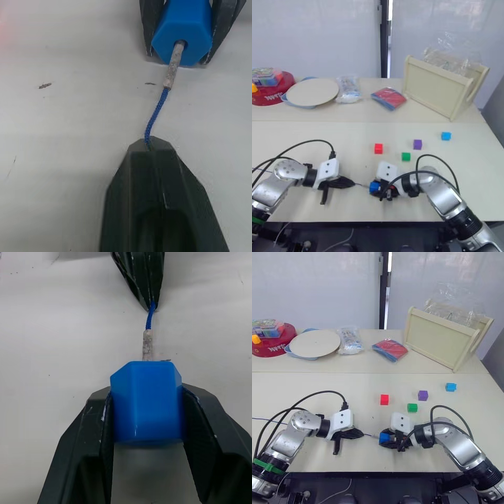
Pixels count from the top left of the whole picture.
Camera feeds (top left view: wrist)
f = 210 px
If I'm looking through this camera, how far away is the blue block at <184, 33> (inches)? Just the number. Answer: 3.9
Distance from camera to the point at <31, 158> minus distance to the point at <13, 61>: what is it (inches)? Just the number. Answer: -1.3
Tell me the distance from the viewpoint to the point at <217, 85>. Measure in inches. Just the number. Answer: 4.6
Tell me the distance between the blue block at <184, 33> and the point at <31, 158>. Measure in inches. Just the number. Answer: 3.9
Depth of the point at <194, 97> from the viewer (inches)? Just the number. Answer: 4.5
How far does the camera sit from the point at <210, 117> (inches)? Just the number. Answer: 4.2
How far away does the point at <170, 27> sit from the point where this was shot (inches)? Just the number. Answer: 3.9
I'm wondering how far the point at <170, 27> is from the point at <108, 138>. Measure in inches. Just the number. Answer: 2.4
